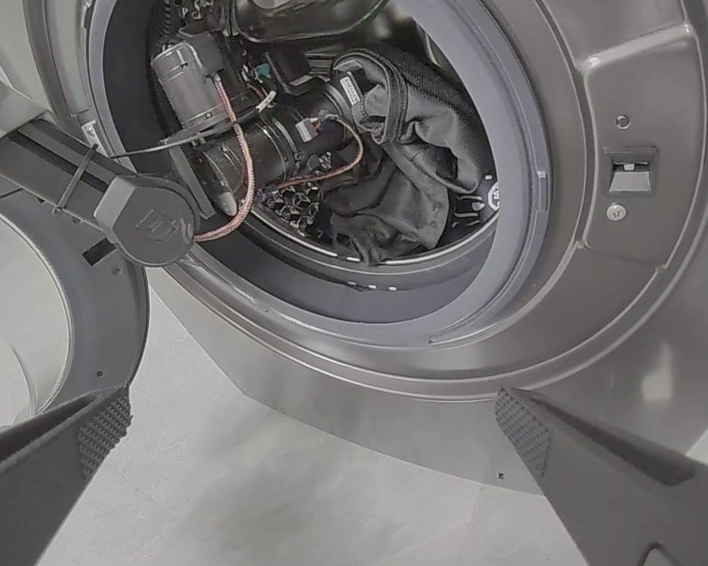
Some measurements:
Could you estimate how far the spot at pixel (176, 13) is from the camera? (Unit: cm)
22.9 centimeters

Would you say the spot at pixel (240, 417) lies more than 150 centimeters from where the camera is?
no

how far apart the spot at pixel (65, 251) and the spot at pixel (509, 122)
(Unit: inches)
14.6 inches

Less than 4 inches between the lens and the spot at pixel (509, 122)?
no

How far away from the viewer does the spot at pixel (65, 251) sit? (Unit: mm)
310 millimeters

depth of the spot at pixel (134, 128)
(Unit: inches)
10.9 inches

